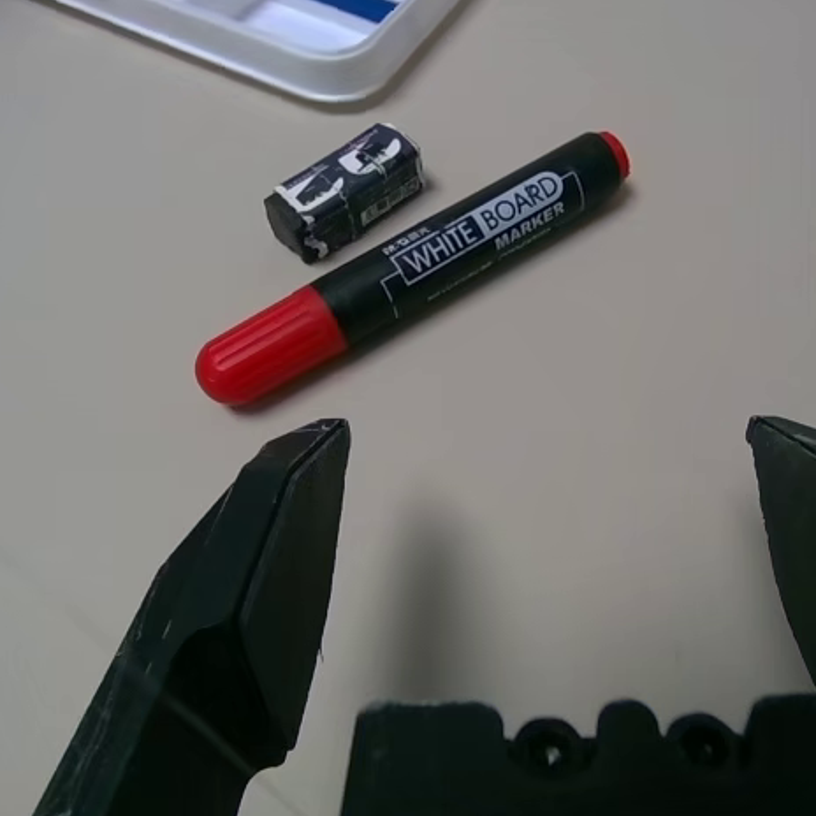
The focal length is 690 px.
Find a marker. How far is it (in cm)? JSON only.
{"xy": [391, 285], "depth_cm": 16.3}
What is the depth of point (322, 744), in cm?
13.4
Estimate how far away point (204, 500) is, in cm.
15.6
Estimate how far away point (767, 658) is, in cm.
14.4
